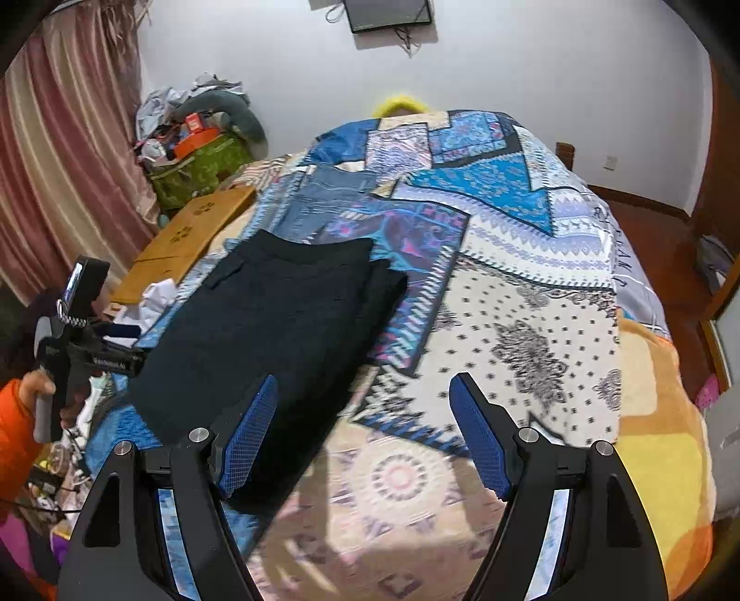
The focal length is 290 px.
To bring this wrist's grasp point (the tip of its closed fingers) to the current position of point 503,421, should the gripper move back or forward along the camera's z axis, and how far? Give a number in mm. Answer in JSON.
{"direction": "back", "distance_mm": 52}

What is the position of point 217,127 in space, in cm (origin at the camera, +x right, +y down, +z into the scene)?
(-83.8, -104.5, 127.6)

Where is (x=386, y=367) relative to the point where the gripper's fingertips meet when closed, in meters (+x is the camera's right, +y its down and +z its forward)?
(0.018, 0.010, 0.084)

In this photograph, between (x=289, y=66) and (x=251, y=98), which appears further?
(x=251, y=98)

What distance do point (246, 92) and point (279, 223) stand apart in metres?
1.424

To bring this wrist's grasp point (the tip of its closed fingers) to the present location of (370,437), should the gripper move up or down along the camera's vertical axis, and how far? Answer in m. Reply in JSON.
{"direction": "down", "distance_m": 0.046}

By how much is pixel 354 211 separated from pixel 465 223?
16.3 centimetres

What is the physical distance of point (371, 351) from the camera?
0.226 metres

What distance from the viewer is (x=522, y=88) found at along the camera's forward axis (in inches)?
37.76

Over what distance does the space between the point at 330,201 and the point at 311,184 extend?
0.084m

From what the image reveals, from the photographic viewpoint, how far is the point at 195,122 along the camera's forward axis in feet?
3.759

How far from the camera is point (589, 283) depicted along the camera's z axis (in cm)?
28.7

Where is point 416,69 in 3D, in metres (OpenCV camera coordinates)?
(0.280, -1.194, 1.052)

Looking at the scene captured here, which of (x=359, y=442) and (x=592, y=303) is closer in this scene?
(x=359, y=442)

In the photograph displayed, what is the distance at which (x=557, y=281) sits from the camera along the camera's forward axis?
0.315 metres

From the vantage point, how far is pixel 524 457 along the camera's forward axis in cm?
6.3

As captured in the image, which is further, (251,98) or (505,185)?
(251,98)

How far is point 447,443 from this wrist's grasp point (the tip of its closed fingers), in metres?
0.080

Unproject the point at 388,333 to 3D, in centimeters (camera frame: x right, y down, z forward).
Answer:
(2.3, 2.3, 23.9)

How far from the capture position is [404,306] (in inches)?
10.53

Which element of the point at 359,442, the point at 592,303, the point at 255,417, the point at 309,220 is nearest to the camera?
the point at 255,417

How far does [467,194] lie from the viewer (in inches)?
15.71

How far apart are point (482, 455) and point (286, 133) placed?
1.860 meters

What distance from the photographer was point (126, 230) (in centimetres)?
122.4

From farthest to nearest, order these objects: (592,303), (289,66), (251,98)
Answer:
(251,98), (289,66), (592,303)

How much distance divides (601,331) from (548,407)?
12.8 centimetres

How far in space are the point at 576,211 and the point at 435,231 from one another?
0.269 m
